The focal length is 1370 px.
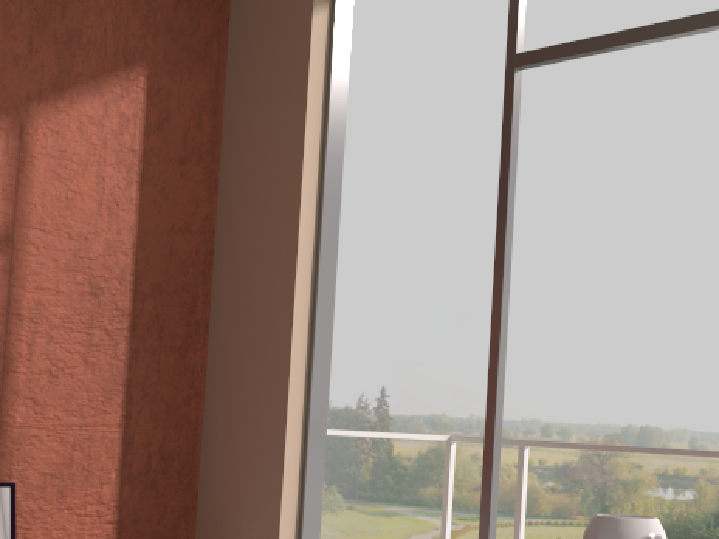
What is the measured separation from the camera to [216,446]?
224 inches

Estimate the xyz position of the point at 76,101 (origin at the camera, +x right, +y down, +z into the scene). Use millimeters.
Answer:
(-1077, -640, 5511)

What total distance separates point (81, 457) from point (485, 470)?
169cm

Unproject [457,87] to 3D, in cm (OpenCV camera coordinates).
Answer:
(163, -298, 2280)

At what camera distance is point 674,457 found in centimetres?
2208

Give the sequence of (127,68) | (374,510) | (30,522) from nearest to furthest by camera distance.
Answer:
(30,522) < (127,68) < (374,510)

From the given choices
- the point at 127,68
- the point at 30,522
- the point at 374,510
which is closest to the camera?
the point at 30,522

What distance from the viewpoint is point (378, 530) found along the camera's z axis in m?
22.0

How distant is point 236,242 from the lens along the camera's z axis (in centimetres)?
575

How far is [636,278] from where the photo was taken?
2242 centimetres

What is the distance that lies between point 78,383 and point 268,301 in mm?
794

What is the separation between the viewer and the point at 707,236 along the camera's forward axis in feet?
73.8

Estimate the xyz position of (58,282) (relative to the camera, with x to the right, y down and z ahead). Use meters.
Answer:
(-1.14, 0.06, 5.42)

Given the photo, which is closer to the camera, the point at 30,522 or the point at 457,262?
the point at 30,522

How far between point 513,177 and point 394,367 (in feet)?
57.7

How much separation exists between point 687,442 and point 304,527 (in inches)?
700

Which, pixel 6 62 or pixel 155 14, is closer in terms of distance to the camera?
pixel 6 62

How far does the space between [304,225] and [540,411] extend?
56.4ft

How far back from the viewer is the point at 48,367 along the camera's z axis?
17.6 ft

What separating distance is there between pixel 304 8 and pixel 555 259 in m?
17.3

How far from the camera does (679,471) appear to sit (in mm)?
22050

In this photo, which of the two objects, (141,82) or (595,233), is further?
(595,233)

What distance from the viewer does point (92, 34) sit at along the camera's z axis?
18.3 ft
